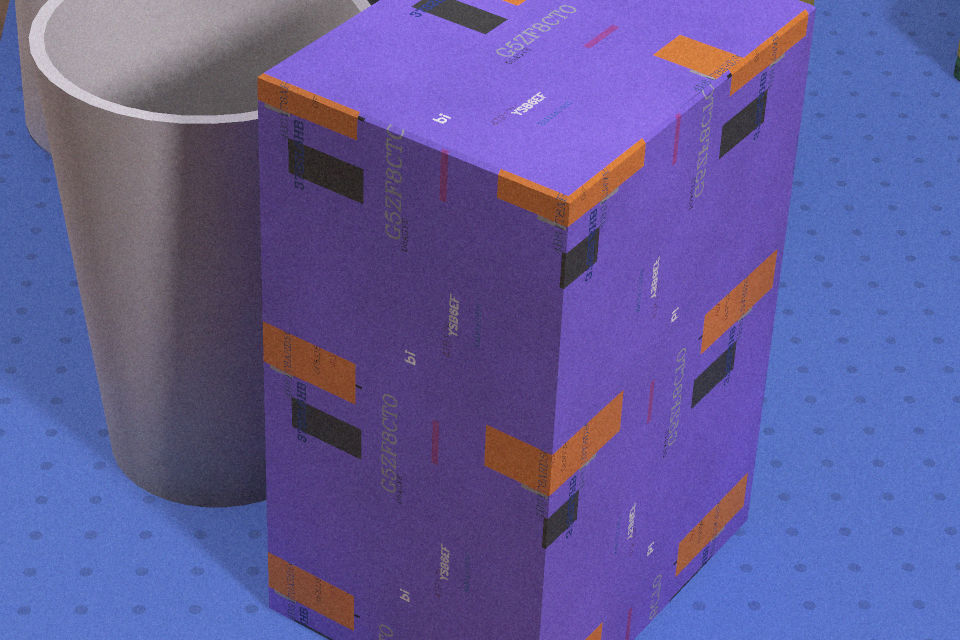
- dist the box near <519, 307> to the cup near <171, 220>? Round it. Say it as you would aloud.
- Nine centimetres
- Tell me which of the spot at <206, 3> and the spot at <319, 140> is more distant from the lens.
- The spot at <206, 3>
- The box near <519, 307> is how far from the camera? Round it. Say it as you would aloud.
- Forty-two centimetres
- What's the length of the vector from the spot at <501, 34> to the spot at <206, 3>? Round it. Say it as you would aloud.
- Ten centimetres
